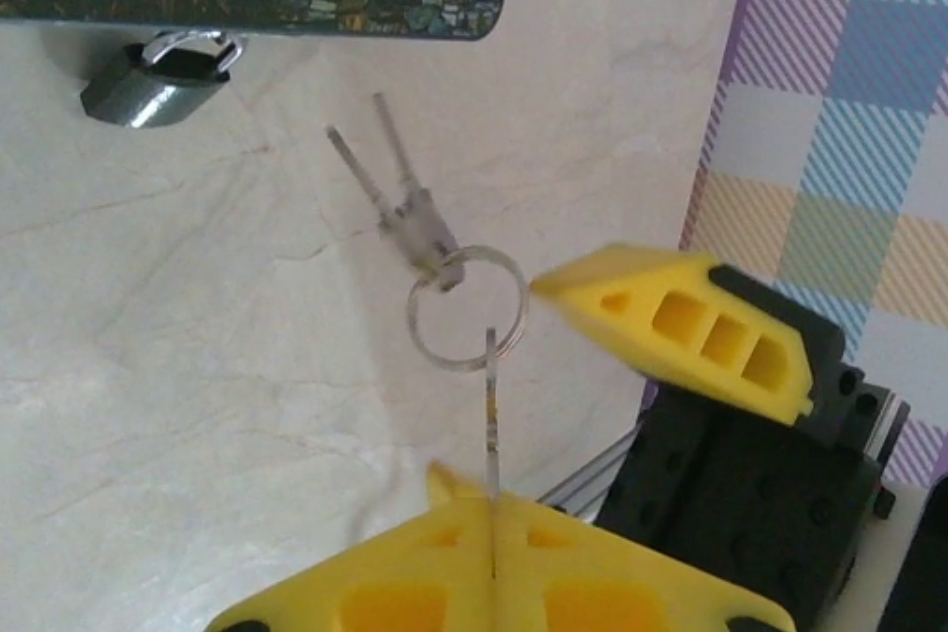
* **forward gap from the gripper tips along the tool axis to the padlock:** 0.135 meters.
* **left or right from the jaws to the padlock:** Left.
* **the thin silvery key @ <414, 225> lateral displacement from the fingertips:** 0.036 meters left.
* **wrist-cam vertical offset from the tool axis to the padlock:** 0.027 meters up.
* **the thin silvery key @ <414, 225> along-axis distance ahead of gripper:** 0.262 meters.
